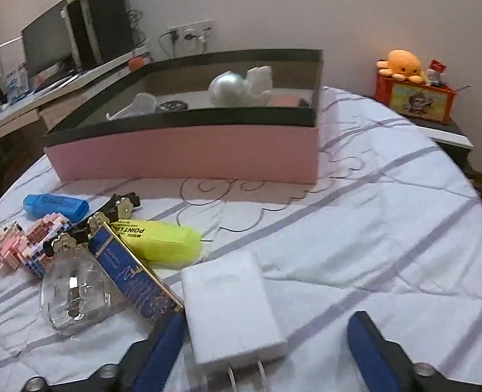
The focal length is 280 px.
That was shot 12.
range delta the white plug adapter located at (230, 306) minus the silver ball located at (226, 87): -7 in
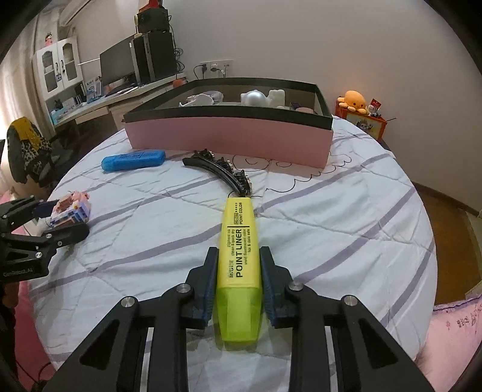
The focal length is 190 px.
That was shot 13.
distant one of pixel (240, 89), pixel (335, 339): pixel (240, 89)
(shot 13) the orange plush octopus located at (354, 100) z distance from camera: 31 in
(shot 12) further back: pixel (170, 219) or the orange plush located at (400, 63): the orange plush located at (400, 63)
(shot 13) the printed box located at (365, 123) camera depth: 34 in
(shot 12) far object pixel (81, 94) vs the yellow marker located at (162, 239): pixel (81, 94)
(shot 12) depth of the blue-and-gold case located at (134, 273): 5 in
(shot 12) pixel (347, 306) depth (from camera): 5 in
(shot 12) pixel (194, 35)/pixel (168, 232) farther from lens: pixel (194, 35)
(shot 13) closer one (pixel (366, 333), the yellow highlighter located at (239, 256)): pixel (366, 333)
